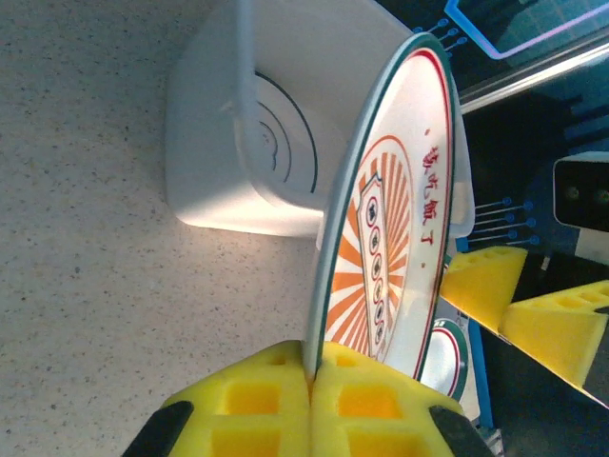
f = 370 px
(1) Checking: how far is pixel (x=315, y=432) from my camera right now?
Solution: 5.6 cm
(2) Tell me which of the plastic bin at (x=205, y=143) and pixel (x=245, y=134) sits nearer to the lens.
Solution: pixel (x=245, y=134)
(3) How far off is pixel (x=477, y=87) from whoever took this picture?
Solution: 82.7 cm
